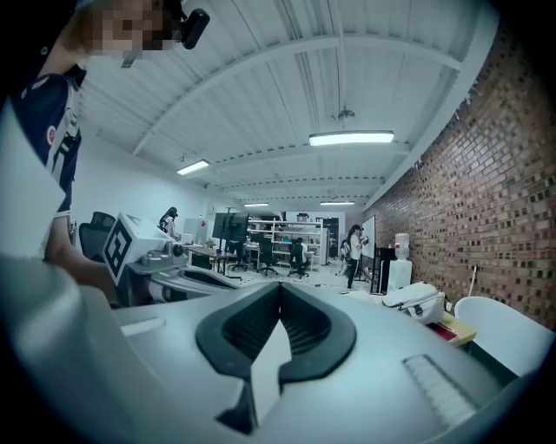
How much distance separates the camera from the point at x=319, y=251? Looking through the camera, the point at x=319, y=251 is about 4.6m away.
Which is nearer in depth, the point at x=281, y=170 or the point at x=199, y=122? Weighing the point at x=281, y=170 against the point at x=199, y=122 for camera distance, the nearer is the point at x=199, y=122.
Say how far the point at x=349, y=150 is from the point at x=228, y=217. The point at x=349, y=150 and the point at x=228, y=217 are 2.9m apart.
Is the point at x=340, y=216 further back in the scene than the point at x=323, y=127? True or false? True.
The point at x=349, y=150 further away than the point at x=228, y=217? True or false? False.
